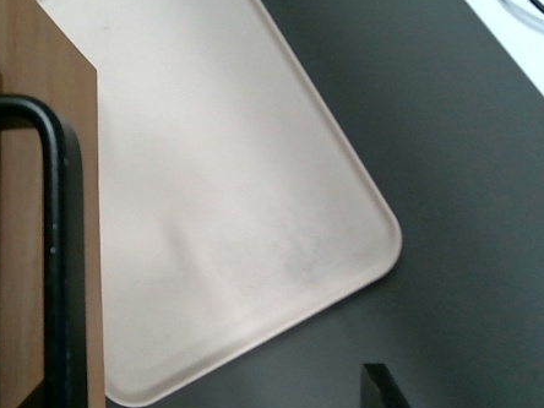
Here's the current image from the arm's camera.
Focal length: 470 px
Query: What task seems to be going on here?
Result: It isn't clear from this photo what task is under way.
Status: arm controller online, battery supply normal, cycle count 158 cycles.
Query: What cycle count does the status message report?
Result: The status message reports a count of 158 cycles.
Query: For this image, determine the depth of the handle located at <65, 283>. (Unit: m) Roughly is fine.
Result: roughly 0.12 metres
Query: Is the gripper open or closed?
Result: Can't tell from this view
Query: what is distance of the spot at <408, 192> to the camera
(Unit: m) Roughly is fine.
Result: roughly 0.39 metres
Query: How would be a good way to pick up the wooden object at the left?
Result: Grip its black handle
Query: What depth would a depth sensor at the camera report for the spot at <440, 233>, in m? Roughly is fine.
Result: roughly 0.38 metres
